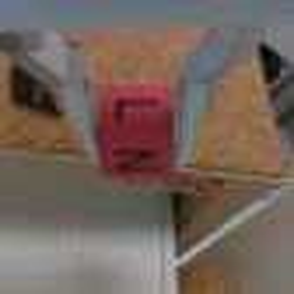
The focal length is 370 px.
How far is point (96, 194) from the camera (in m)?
0.35
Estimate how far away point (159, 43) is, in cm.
31.9
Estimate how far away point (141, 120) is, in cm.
19.3
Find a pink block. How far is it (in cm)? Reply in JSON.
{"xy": [141, 131], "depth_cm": 19.0}
